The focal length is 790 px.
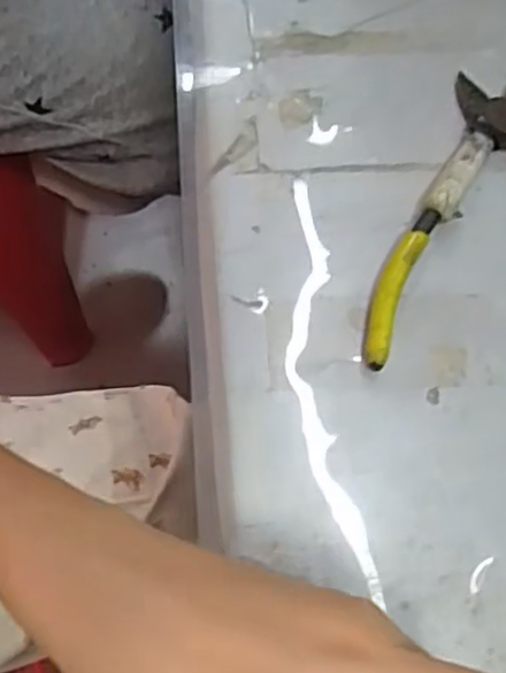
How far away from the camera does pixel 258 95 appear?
363 millimetres

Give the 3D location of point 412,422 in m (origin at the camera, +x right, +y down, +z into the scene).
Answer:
(0.061, 0.034, 0.307)

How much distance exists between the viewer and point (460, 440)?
1.001ft

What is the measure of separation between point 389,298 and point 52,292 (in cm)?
73.7

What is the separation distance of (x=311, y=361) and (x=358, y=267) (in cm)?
4.5

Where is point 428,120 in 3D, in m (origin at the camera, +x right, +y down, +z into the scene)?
(0.076, -0.094, 0.360)

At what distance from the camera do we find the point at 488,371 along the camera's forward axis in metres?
0.32

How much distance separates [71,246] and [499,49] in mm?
875

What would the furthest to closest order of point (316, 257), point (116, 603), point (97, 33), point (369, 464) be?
point (97, 33)
point (316, 257)
point (369, 464)
point (116, 603)

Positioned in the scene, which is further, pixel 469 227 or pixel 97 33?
pixel 97 33

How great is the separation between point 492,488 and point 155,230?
921 mm

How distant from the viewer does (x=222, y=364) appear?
0.31m

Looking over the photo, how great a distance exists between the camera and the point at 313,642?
0.19 m

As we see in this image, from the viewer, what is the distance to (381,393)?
12.29 inches

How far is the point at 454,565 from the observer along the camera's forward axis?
0.941 ft

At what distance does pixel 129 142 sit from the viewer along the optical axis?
63.4 cm

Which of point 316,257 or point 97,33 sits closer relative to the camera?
point 316,257

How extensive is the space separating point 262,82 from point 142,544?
0.761 feet

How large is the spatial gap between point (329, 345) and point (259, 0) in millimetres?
175

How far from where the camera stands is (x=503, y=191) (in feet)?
1.15

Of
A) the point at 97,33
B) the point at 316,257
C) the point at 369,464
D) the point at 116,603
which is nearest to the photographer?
the point at 116,603

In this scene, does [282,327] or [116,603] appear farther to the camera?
[282,327]

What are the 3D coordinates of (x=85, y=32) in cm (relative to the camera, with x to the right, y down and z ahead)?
(-12.2, -21.9, 58.7)
